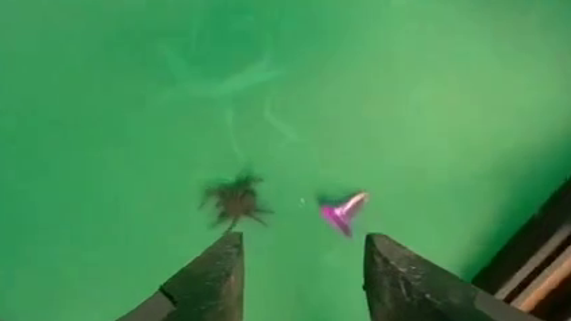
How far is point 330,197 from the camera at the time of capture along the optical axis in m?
0.210

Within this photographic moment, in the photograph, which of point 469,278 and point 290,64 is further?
point 469,278

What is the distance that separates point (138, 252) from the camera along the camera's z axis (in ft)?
0.693

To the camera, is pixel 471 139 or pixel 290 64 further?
pixel 471 139

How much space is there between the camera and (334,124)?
0.196 meters

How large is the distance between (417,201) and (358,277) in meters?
0.051

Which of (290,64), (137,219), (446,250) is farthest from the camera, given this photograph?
(446,250)

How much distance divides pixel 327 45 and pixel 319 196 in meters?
0.069

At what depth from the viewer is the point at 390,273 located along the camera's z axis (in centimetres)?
8.7

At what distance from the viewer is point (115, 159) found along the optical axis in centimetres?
19.1

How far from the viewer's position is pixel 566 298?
8.95 inches

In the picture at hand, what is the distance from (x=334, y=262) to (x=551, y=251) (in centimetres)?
10.8

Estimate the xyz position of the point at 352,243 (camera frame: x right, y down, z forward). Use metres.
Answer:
(0.034, 0.042, 0.222)

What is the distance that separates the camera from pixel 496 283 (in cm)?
22.9

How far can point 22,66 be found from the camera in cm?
17.2

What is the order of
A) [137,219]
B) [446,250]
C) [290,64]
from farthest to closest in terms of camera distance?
1. [446,250]
2. [137,219]
3. [290,64]

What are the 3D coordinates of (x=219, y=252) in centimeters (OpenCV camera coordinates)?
(-1.4, 1.9, 9.2)

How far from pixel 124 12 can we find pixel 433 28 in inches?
4.81

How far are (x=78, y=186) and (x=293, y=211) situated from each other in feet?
0.323

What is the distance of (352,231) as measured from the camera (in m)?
0.219

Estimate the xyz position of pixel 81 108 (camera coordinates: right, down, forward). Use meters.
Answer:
(-0.084, -0.021, 0.181)

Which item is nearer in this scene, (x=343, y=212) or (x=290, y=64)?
(x=290, y=64)

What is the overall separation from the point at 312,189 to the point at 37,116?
0.122 metres
